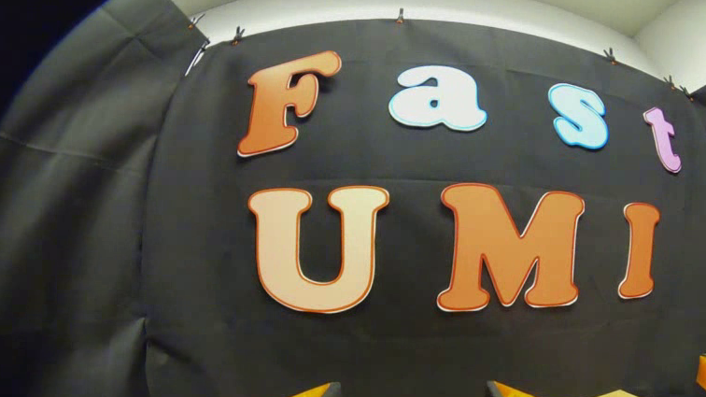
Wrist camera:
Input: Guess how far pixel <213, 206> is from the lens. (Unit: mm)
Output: The depth is 539 mm.
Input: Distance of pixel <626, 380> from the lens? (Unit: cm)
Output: 31.2 cm or so.
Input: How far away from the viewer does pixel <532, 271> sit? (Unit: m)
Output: Roughly 0.385 m from the viewpoint.
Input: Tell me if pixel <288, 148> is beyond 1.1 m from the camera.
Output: no
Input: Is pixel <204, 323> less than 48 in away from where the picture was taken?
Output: yes
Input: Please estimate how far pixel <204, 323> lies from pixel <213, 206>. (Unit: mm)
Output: I'd say 255 mm.
